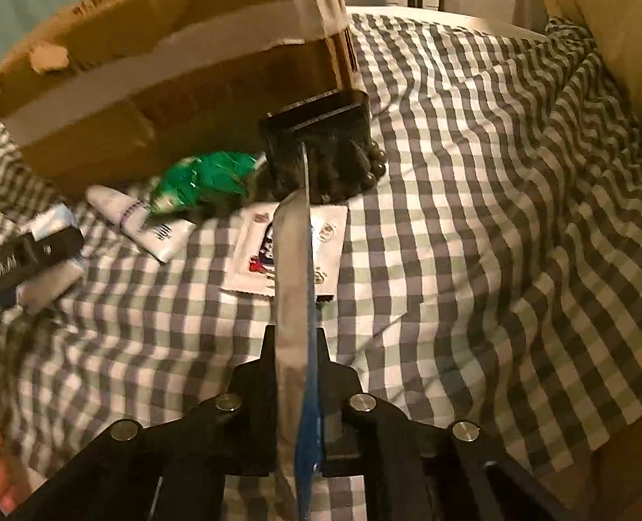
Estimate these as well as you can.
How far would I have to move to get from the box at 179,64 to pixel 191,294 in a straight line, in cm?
13.8 cm
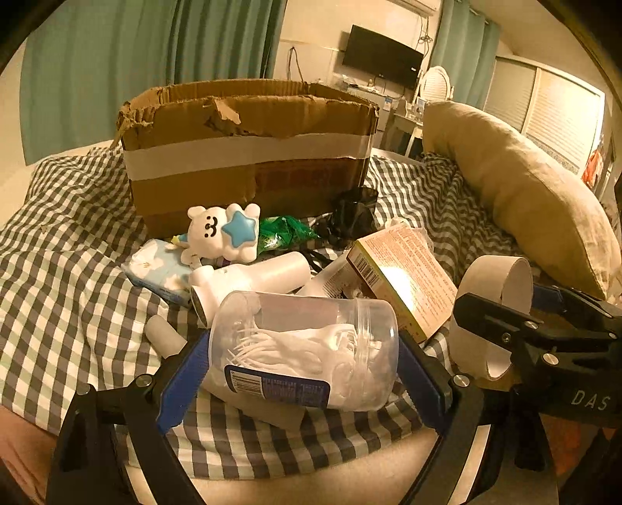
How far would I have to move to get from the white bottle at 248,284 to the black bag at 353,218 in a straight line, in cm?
13.7 cm
